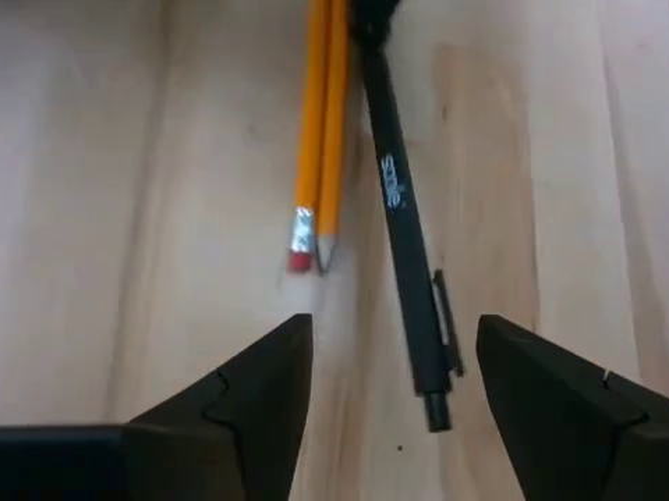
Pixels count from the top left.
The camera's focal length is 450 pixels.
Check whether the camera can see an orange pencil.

Yes

